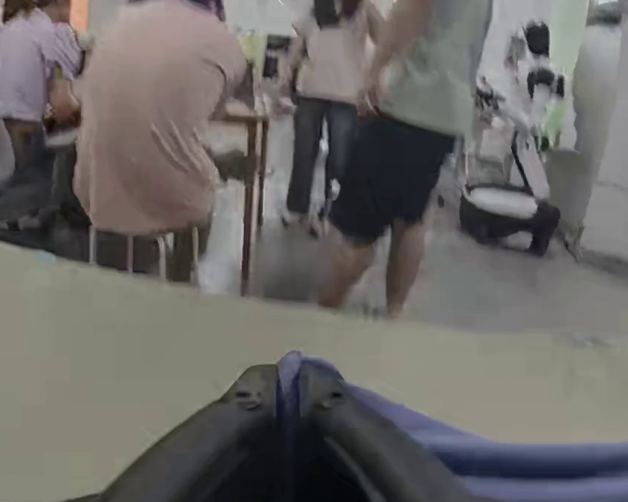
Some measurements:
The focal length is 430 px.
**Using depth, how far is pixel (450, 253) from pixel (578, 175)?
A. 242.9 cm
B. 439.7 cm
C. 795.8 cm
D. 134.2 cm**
D

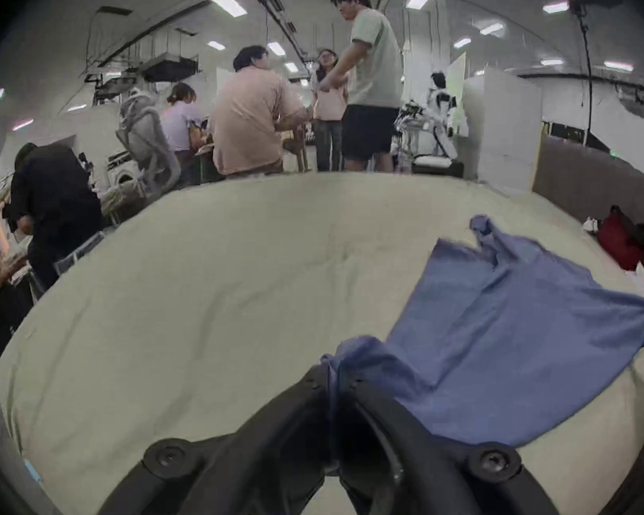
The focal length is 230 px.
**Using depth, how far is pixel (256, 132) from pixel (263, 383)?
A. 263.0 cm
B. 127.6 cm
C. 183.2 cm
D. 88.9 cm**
B

